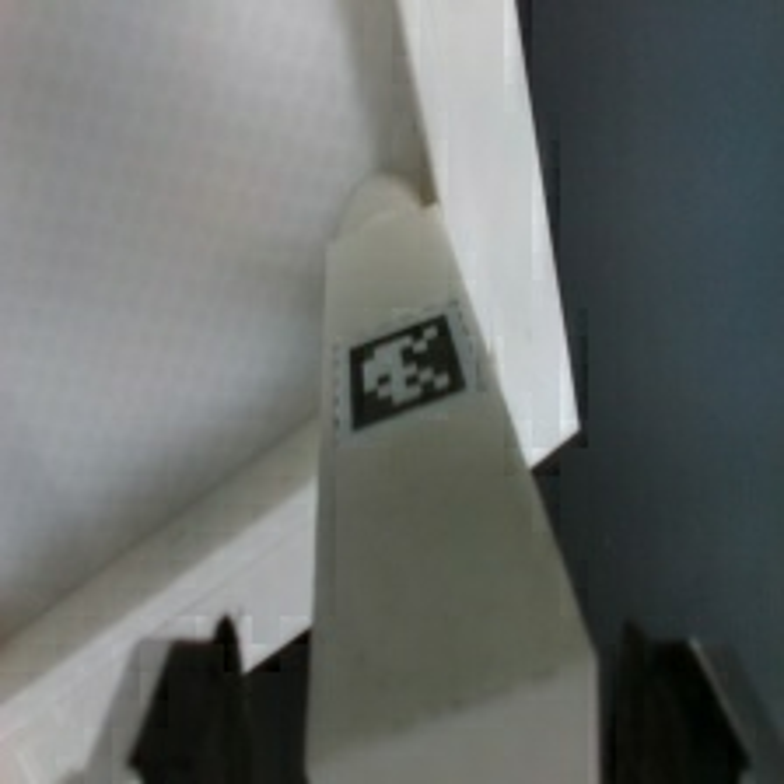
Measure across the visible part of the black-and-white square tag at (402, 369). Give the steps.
Physical size ≈ 2.1 cm
Opposite edges: (353, 388), (458, 349)
Apparent size = sqrt((458 - 353)^2 + (388 - 349)^2) = 112 px
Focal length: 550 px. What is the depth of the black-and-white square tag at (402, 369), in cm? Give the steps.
Distance = focal length * physical size / apparent size = 550 * 2.1 / 112 = 10.3 cm
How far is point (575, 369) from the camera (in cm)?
20.5
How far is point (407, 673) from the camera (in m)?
0.07
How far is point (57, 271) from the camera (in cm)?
17.2
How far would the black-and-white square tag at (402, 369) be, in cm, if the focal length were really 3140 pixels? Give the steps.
Distance = focal length * physical size / apparent size = 3140 * 2.1 / 112 = 58.9 cm
